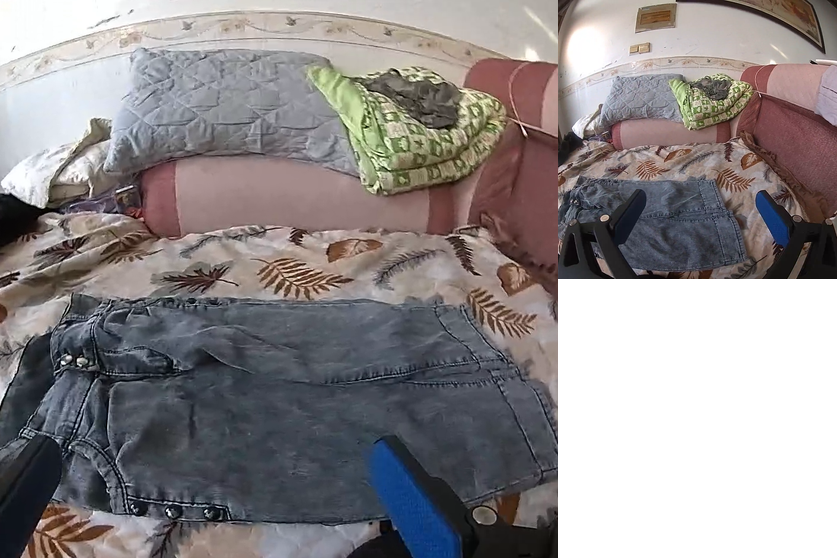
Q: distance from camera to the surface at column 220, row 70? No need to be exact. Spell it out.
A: eighty-three centimetres
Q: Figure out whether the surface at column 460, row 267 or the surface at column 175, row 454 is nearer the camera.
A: the surface at column 175, row 454
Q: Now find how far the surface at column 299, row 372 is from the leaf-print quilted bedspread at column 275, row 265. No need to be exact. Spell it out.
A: thirty-one centimetres
